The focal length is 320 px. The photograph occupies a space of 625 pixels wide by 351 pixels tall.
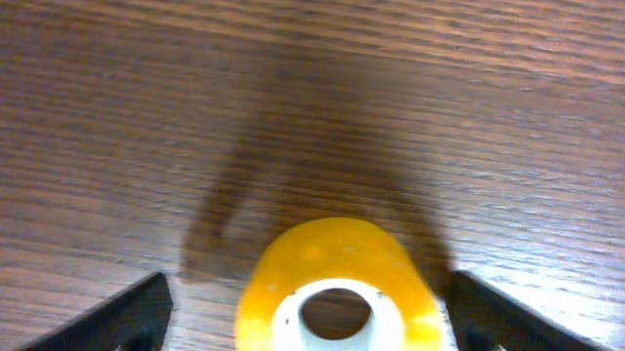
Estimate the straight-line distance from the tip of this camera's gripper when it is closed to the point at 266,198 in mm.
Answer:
30

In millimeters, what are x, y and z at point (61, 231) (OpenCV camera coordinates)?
(-83, 18, 103)

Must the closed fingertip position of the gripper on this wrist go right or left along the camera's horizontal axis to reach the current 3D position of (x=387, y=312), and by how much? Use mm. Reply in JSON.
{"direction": "right", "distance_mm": 20}

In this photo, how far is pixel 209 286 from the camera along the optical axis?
104 millimetres

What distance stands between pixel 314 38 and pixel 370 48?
0.61 inches

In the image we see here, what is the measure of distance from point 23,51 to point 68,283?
7.5 cm

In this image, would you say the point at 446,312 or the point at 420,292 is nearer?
the point at 420,292

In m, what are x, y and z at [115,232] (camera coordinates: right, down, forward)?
(-0.064, 0.018, 0.102)

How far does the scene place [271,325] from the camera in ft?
0.272

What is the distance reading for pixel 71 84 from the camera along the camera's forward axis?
0.093 metres

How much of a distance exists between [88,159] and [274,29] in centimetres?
7.0

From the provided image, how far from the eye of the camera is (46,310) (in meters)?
0.110

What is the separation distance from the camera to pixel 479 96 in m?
0.088

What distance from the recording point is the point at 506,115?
0.290ft

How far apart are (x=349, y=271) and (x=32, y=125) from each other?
0.342 ft

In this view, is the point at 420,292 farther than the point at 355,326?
No

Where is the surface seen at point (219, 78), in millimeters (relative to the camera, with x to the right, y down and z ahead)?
(-27, -28, 90)

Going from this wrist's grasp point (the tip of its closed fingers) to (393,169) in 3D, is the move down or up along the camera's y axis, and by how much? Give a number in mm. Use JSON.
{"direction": "up", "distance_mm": 36}

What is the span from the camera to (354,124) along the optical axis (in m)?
0.091

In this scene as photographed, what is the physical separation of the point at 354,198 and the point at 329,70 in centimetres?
3.8

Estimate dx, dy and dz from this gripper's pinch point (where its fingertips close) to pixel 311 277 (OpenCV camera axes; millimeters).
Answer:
(0, -9, -17)

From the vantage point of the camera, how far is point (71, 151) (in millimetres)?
97

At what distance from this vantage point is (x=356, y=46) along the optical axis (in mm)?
87

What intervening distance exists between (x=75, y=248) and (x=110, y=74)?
5.9cm
